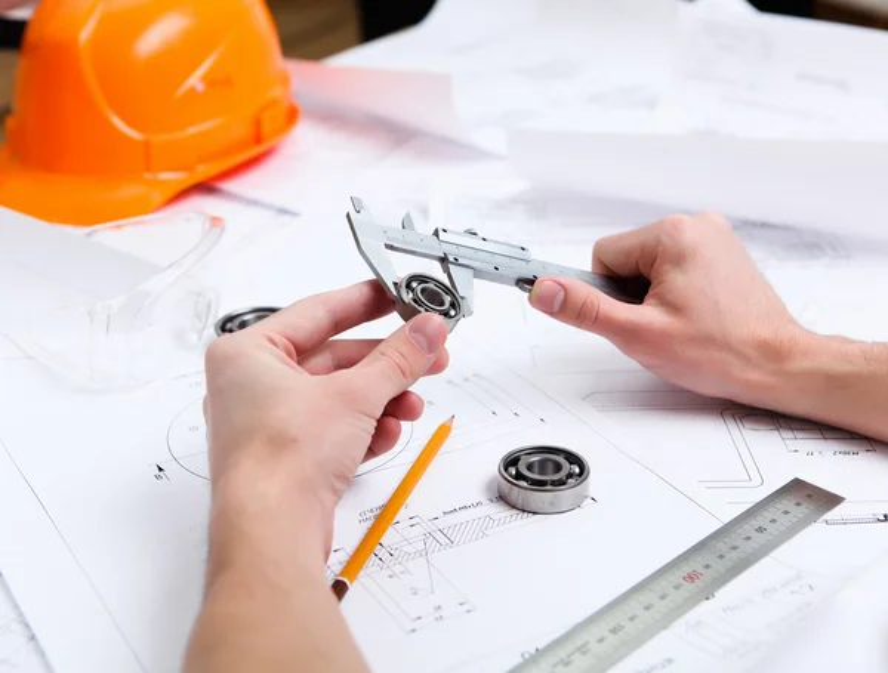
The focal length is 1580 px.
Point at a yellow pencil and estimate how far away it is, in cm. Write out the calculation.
Location: (389, 511)
Opposite edges: (336, 596), (452, 416)
Apparent span = sqrt((452 - 336)^2 + (596 - 416)^2) = 214 px
True span ≈ 9.6 cm
Distance from the camera = focal length * true span / apparent span = 1580 * 9.6 / 214 = 70.9 cm
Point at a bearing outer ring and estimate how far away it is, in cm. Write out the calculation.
Location: (543, 479)
Opposite edges: (499, 477), (588, 481)
Apparent span = sqrt((588 - 499)^2 + (481 - 477)^2) = 89 px
True span ≈ 4.2 cm
Distance from the camera = focal length * true span / apparent span = 1580 * 4.2 / 89 = 74.6 cm
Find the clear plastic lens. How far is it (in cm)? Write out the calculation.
Location: (133, 317)
Opposite edges: (56, 369), (222, 231)
Apparent span = sqrt((222 - 56)^2 + (369 - 231)^2) = 216 px
True span ≈ 11.8 cm
Distance from the camera = focal length * true span / apparent span = 1580 * 11.8 / 216 = 86.3 cm
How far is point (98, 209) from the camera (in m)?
1.011
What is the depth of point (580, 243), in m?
1.002
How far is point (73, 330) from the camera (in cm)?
86.3
